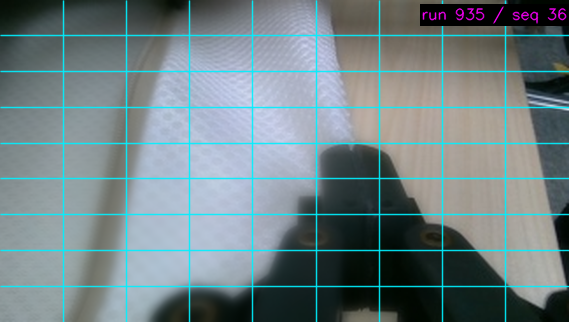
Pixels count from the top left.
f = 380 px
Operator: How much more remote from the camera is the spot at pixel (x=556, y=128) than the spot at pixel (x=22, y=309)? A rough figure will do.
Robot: approximately 33 inches
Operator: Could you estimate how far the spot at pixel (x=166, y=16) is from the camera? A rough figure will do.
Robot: approximately 8 inches
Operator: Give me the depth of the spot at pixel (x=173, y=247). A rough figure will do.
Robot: approximately 5 inches
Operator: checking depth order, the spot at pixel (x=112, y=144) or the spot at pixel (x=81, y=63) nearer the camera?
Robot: the spot at pixel (x=112, y=144)
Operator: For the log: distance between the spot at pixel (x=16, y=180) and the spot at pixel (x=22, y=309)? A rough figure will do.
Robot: approximately 2 inches
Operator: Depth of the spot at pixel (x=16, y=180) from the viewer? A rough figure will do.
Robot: approximately 6 inches
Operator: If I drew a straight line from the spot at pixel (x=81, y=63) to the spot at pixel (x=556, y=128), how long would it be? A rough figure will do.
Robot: approximately 45 inches
